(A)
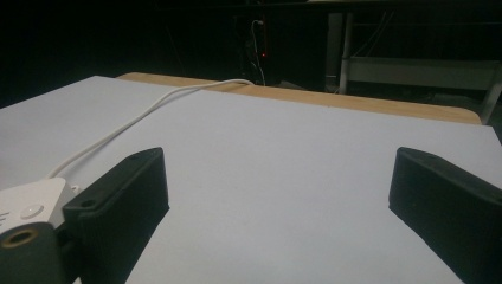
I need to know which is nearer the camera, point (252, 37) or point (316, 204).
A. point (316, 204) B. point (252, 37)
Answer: A. point (316, 204)
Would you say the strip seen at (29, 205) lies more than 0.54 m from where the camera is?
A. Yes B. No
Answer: B. No
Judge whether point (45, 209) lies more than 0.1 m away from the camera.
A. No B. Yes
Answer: B. Yes
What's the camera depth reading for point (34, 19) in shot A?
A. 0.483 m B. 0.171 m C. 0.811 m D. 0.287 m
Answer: C. 0.811 m
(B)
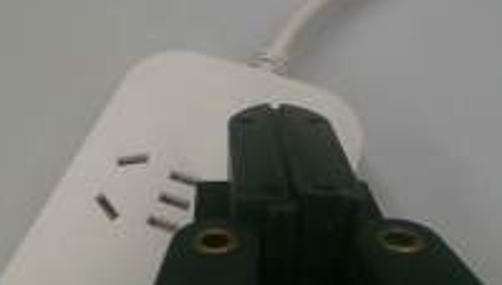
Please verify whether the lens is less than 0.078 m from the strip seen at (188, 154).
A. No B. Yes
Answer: A. No
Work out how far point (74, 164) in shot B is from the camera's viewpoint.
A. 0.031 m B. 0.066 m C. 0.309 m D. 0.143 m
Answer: D. 0.143 m
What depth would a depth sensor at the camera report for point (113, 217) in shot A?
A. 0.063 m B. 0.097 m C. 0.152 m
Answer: A. 0.063 m
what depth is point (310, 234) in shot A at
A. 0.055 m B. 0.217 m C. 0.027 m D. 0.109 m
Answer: B. 0.217 m
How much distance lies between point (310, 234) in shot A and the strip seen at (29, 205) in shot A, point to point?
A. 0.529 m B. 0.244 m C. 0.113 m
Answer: B. 0.244 m
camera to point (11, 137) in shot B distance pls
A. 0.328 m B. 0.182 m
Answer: B. 0.182 m
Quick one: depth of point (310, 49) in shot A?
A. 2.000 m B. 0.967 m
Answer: A. 2.000 m
